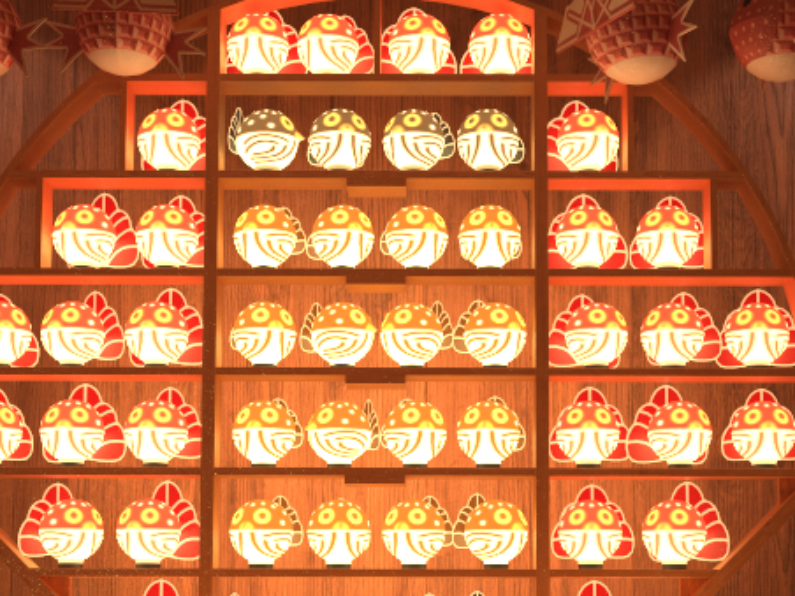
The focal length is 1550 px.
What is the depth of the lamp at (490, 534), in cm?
342.0
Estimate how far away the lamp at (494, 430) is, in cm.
343.9
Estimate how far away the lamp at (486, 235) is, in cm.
347.8
